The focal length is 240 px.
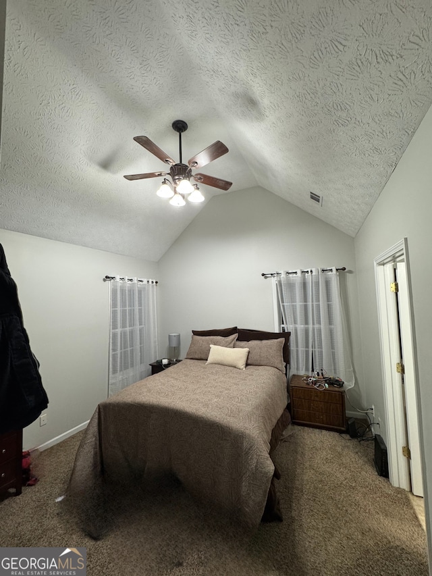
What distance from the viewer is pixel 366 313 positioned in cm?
274

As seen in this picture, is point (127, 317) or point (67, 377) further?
point (127, 317)

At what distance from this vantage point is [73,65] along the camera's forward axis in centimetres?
157

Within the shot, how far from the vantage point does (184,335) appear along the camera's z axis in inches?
167

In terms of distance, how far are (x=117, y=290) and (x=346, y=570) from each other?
3.56m

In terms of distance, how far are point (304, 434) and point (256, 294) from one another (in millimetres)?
1915

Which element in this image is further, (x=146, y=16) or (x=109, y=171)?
(x=109, y=171)

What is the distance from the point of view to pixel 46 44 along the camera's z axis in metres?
1.44

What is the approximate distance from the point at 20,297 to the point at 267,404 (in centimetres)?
273

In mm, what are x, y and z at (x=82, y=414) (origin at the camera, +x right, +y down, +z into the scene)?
(-1728, 1628, 3068)

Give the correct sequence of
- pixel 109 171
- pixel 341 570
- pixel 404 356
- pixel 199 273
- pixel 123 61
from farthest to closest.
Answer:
pixel 199 273 > pixel 109 171 > pixel 404 356 > pixel 123 61 > pixel 341 570

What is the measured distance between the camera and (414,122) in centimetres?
117

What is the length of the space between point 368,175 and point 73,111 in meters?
2.27

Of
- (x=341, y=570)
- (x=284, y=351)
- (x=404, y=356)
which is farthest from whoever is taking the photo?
(x=284, y=351)

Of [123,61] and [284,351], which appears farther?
[284,351]

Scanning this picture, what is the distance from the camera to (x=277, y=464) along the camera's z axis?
7.34 ft

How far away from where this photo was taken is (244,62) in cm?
136

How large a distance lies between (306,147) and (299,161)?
26cm

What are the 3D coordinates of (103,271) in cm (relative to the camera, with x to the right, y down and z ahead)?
(-165, -24, 349)

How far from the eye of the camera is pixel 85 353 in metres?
3.15

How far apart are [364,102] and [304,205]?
2.06m

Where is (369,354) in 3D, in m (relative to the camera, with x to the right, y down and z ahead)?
(1.73, 0.74, 2.67)

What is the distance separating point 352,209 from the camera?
2.43 meters
